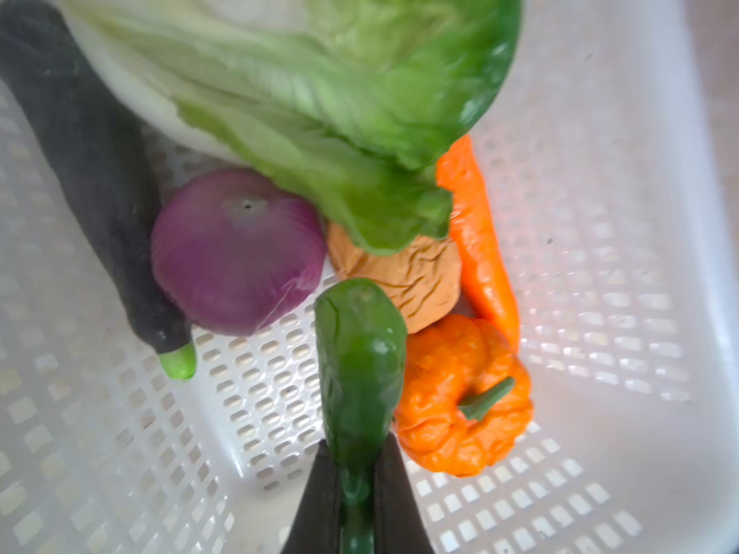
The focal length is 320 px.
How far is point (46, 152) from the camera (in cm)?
13.9
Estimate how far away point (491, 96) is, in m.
0.108
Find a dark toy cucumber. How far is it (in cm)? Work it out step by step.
Location: (86, 174)
Endpoints: (67, 203), (148, 160)
Size in pixels = sqrt((148 - 67)**2 + (203 - 160)**2) = 92 px
Actual size ~ 3.9 cm
Distance = focal length * actual size / size in pixels = 320 * 3.9 / 92 = 13.6 cm
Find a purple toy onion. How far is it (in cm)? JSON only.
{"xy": [235, 254], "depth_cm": 12.5}
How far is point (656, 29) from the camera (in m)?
0.109
